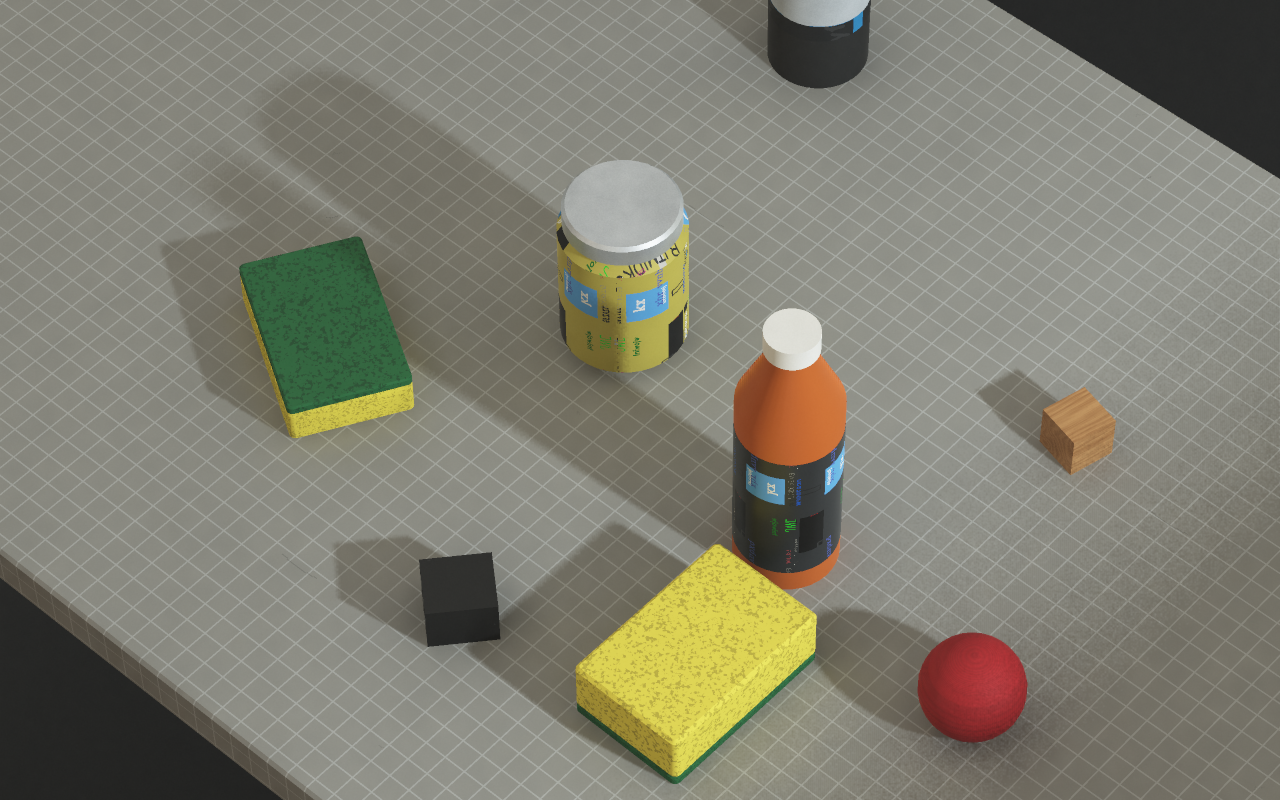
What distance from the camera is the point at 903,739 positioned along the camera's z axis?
7.169ft

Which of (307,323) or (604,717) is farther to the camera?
(307,323)

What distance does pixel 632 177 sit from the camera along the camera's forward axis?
2.287 m

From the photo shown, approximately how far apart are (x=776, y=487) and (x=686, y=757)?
14.7cm

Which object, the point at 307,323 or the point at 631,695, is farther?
the point at 307,323

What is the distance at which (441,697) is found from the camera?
2.204 metres

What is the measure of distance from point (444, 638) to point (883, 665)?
9.15 inches

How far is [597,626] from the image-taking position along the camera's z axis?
223.2 cm

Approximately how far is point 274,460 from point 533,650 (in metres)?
0.193

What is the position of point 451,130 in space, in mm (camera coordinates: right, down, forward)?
(-110, -158, 2454)

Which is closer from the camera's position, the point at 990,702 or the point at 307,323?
the point at 990,702

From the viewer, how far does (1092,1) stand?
3451mm

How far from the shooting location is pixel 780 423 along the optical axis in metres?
2.142

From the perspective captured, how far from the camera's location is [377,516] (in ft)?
7.477

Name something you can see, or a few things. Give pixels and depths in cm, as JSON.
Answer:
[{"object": "bottle", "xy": [789, 455], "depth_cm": 215.4}, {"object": "block", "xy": [1077, 431], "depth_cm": 227.5}]

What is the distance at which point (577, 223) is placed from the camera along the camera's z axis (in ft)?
7.436

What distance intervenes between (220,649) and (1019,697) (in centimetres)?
42.4

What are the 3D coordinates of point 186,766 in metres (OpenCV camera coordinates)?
(-0.323, 0.261, 2.990)
